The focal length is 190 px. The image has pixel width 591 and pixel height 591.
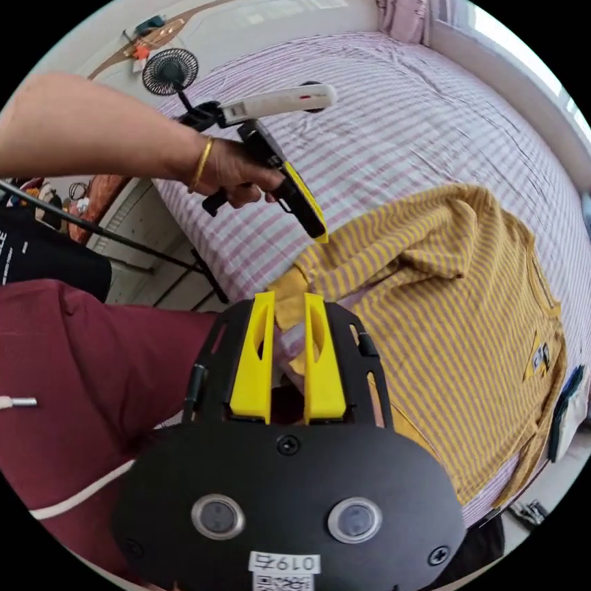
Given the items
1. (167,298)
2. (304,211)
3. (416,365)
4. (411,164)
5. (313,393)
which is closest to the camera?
(313,393)

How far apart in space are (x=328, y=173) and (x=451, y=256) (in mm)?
334

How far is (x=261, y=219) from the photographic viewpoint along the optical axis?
42.0 centimetres

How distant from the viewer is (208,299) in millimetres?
993

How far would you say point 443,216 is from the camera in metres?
0.33

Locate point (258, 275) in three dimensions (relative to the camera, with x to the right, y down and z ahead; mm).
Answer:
(-79, -44, 404)

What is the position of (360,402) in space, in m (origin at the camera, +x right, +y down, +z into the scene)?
(0.024, 0.038, 0.060)

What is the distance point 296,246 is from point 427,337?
321 mm

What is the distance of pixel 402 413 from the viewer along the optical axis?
0.31m

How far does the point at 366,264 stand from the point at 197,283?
3.184ft

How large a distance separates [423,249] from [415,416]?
1.115ft

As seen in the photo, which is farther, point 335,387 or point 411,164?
point 411,164

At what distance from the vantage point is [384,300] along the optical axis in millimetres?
332

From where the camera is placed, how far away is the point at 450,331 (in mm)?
309

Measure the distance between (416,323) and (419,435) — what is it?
9.89 inches

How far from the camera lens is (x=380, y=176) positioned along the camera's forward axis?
389 millimetres

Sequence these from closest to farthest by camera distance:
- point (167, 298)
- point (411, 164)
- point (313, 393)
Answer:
point (313, 393) → point (411, 164) → point (167, 298)

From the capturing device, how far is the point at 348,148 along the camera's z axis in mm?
408

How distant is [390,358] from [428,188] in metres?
0.41

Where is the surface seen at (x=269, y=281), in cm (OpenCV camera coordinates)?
(-5.4, -3.0, 39.9)

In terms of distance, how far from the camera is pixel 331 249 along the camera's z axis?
362 mm

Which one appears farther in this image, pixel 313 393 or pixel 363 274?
pixel 363 274

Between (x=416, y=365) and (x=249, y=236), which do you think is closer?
(x=416, y=365)
